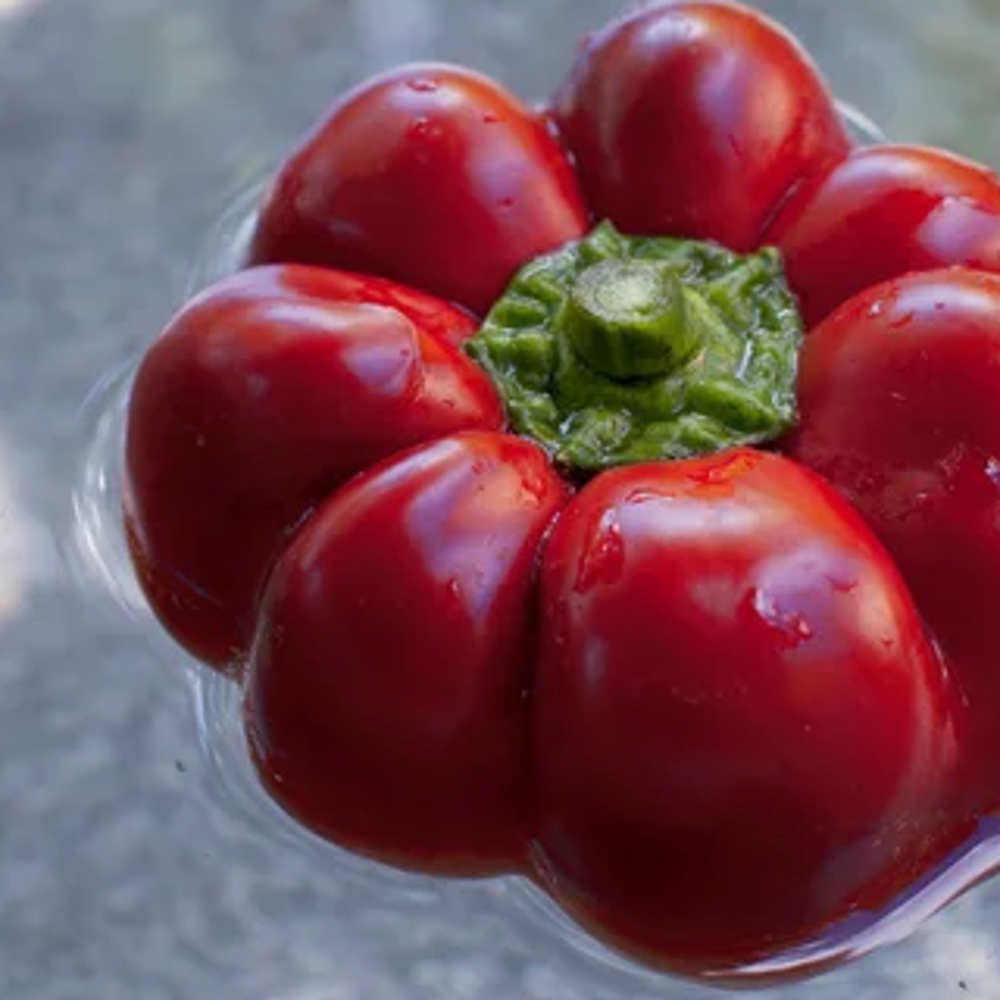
Prompt: Actual length of the green stem of pepper located at (645, 351), please.
Response: 2.6 cm

Prompt: Camera-to-green stem of pepper located at (645, 351) range?
Response: 27.0 cm

Prompt: Need depth of the red bell pepper located at (660, 495) from the camera.
Response: 26.3 cm

